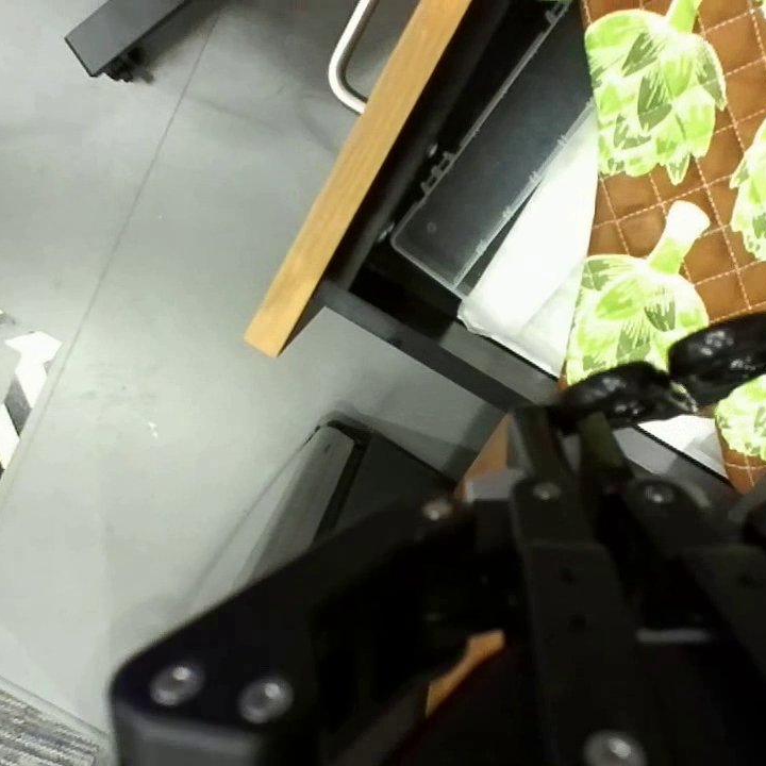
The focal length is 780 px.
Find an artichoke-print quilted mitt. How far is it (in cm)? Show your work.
Location: (651, 62)
Edge pixels: (594, 102), (724, 85)
Size in pixels = sqrt((724 - 594)**2 + (102 - 85)**2) = 131 px
Actual size ~ 5.9 cm
Depth = focal length * actual size / size in pixels = 780 * 5.9 / 131 = 35.1 cm
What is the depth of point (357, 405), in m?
1.276
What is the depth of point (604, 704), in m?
0.074
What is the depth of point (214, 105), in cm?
114.0
